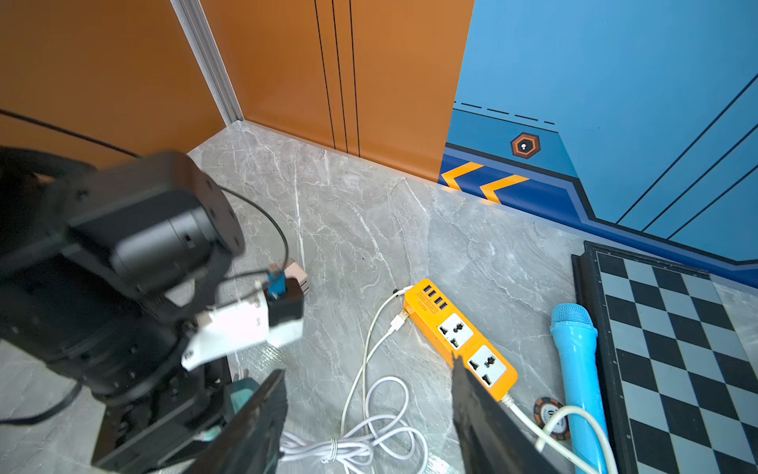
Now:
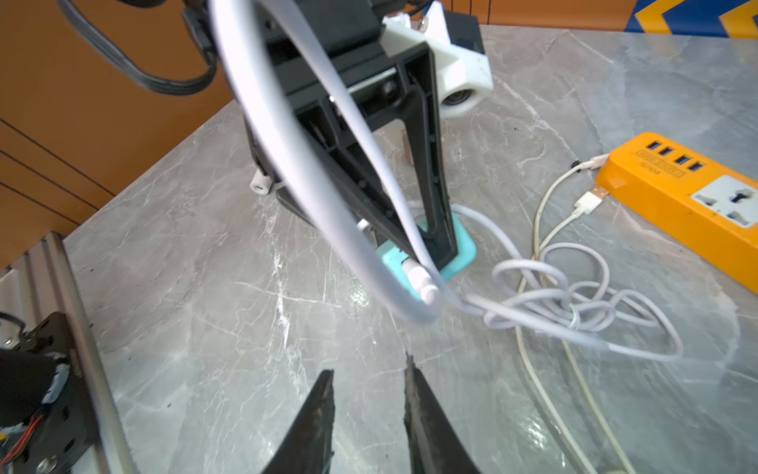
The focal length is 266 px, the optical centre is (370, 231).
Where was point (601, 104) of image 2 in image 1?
[414, 244]
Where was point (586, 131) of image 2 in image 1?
[404, 265]
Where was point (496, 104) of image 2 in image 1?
[354, 235]
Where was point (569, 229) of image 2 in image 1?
[384, 344]
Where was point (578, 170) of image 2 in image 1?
[396, 295]
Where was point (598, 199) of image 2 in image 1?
[402, 321]
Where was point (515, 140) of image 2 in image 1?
[361, 268]
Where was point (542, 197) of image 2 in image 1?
[372, 318]
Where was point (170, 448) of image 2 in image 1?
out of view
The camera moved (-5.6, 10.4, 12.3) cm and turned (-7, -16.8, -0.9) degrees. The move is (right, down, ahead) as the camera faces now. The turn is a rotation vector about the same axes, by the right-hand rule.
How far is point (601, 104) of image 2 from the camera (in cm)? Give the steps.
In image 1: (414, 244)
Lens distortion: small, but non-square pixels can throw off triangulation
Estimated depth ≈ 30.5 cm
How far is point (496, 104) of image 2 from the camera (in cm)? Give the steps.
In image 1: (354, 235)
Lens distortion: small, but non-square pixels can throw off triangulation
Estimated depth ≈ 34.9 cm
